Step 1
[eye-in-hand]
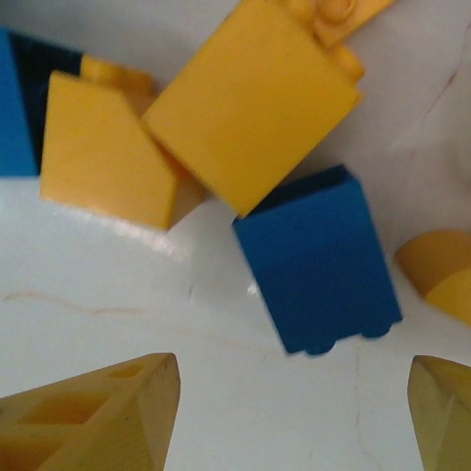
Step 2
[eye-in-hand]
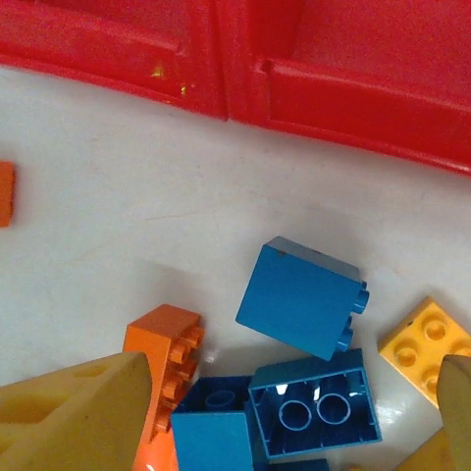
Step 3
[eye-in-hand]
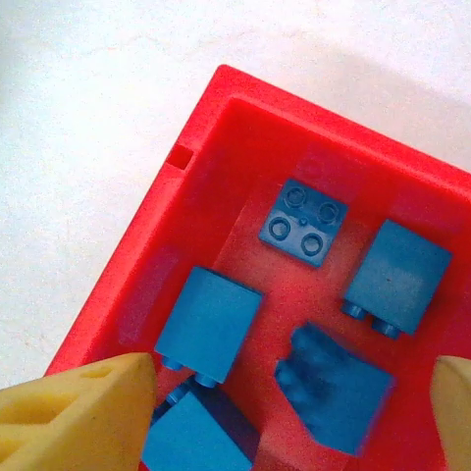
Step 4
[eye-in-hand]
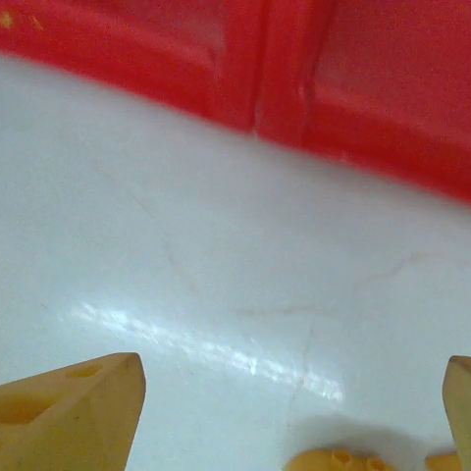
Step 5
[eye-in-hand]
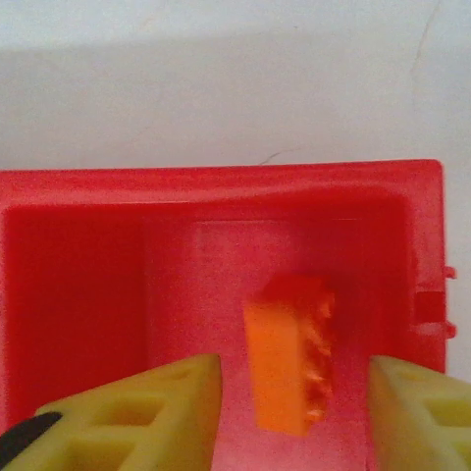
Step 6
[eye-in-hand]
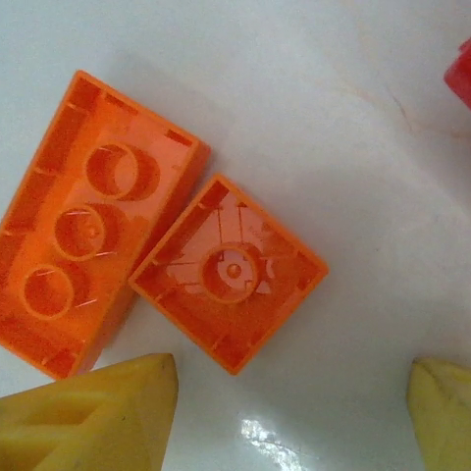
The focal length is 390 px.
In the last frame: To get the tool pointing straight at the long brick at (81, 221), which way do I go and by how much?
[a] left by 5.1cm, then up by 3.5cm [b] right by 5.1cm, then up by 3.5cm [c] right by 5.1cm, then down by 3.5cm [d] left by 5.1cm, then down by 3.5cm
a

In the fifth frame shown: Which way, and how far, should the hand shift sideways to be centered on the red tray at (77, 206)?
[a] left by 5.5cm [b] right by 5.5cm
a

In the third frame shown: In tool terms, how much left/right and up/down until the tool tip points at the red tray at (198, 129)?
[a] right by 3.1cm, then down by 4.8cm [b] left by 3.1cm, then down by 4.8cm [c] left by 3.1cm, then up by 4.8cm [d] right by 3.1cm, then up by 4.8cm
c

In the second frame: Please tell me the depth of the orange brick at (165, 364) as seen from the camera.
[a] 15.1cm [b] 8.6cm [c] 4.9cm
a

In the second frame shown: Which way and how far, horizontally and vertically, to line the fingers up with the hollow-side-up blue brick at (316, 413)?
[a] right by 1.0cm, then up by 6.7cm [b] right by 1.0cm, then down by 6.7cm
b

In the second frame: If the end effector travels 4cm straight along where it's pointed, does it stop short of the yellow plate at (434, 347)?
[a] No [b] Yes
b

